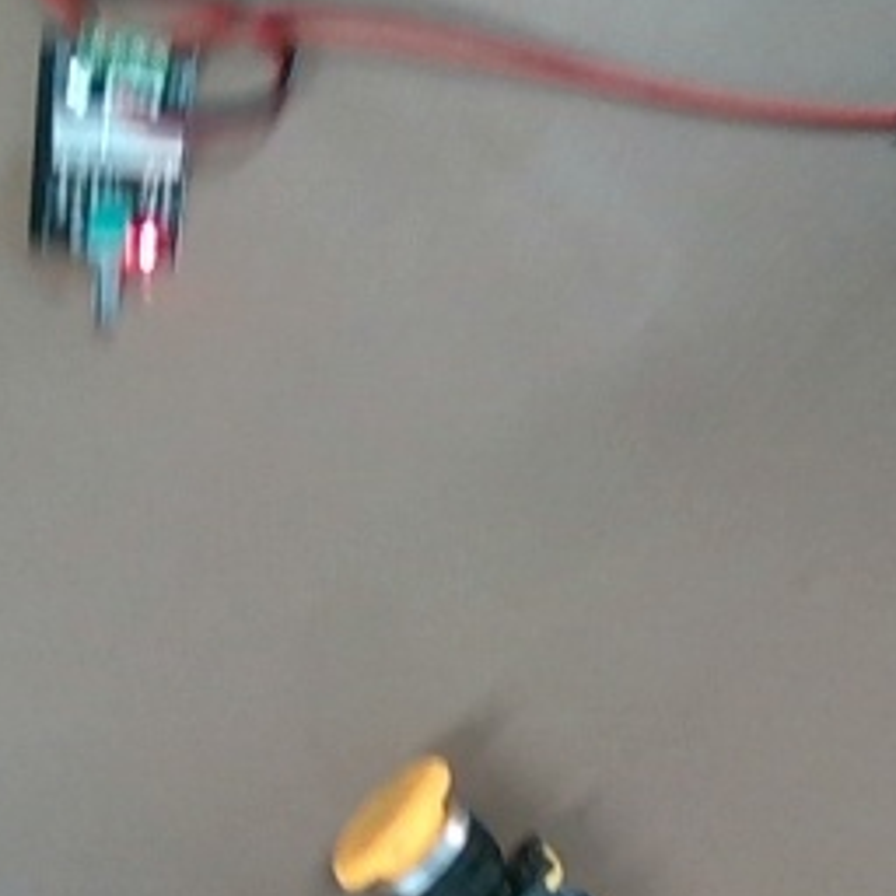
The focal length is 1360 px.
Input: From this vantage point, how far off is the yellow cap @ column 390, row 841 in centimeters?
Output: Around 32.7cm
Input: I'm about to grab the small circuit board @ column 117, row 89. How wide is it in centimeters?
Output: Around 3.6cm
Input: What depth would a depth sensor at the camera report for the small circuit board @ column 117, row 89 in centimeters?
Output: Around 31.9cm
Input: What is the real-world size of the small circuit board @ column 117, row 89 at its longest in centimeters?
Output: Around 6.6cm
